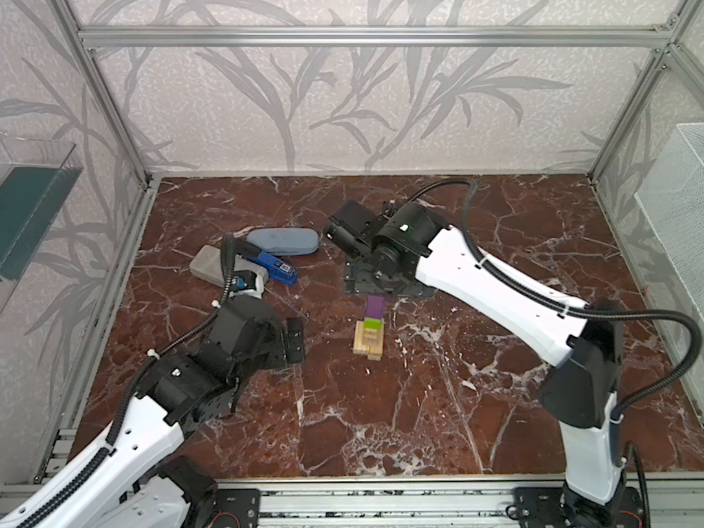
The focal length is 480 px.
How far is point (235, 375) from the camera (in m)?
0.590
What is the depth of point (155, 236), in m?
1.122
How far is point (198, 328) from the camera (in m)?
0.585
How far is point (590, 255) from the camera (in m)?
1.083
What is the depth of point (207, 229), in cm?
113.3
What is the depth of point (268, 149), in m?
1.230
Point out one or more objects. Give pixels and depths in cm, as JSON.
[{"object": "blue grey oval case", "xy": [278, 240], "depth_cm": 106.8}, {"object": "blue stapler", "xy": [279, 270], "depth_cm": 101.1}]
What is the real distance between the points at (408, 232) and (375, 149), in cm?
70.3
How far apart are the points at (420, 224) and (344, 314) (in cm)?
47.4
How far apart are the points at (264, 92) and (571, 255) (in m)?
0.795
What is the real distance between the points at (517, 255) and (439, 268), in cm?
61.7
